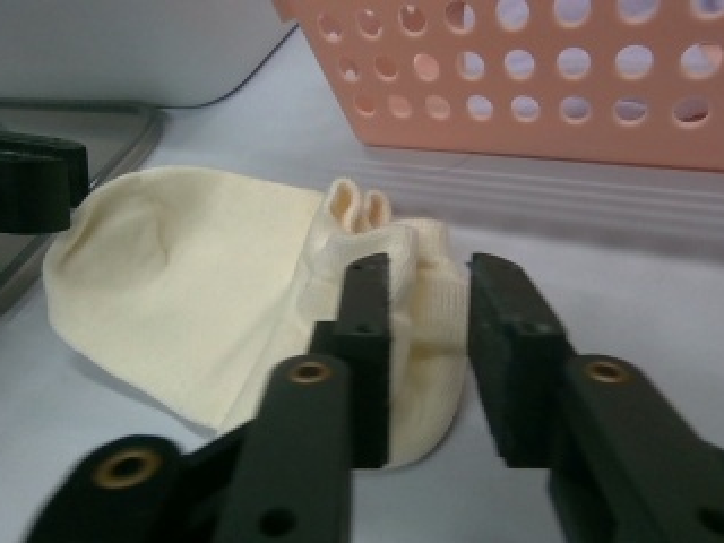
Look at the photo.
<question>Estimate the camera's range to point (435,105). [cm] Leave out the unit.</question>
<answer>16.4</answer>
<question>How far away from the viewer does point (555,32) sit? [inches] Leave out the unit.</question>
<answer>4.9</answer>
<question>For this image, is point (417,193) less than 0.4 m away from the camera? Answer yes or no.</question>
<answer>Yes.</answer>
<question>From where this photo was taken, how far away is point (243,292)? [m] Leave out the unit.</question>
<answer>0.165</answer>
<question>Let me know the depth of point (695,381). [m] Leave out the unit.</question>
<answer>0.107</answer>
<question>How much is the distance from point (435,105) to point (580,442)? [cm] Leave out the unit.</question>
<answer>12.9</answer>
